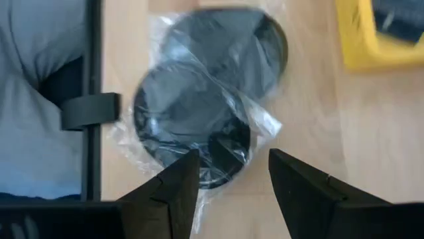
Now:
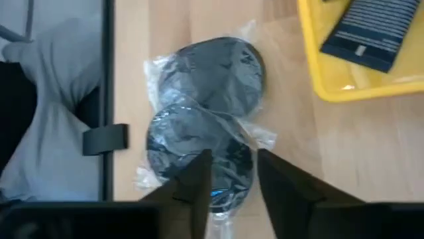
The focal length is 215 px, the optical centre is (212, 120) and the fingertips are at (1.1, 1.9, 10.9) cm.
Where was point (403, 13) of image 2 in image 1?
out of view
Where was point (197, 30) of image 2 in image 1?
out of view
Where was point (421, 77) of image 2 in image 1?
out of view
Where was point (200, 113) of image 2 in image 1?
[205, 80]
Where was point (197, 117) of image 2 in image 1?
[200, 83]
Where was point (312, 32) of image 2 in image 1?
out of view
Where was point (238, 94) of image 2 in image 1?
[253, 75]
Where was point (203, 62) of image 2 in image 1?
[217, 29]
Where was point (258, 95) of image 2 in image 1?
[274, 78]
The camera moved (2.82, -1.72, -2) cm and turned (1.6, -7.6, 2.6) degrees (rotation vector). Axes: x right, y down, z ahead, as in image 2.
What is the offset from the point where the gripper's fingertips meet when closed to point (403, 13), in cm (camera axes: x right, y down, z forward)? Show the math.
In image 1: out of view, so can't triangulate
Depth by eye ≈ 13.0 cm
Right of the camera ≈ 11.7 cm
Down from the camera ≈ -6.6 cm
Offset = (right, down, depth) - fingertips = (11.7, -6.6, 13.0) - (1.1, 1.9, 10.9) = (10.6, -8.5, 2.1) cm
If I closed now, would that point be between the fingertips? no
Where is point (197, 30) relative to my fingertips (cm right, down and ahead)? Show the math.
In image 1: out of view, so can't triangulate
Depth by eye ≈ 19.6 cm
Right of the camera = (x - centre x) × depth / focal length = (197 - 212) × 19.6 / 215 = -1.4 cm
Down from the camera = (y - centre y) × depth / focal length = (30 - 120) × 19.6 / 215 = -8.2 cm
Offset = (right, down, depth) - fingertips = (-1.4, -8.2, 19.6) - (1.1, 1.9, 10.9) = (-2.5, -10.1, 8.7) cm
If I closed now, would that point be between the fingertips? no
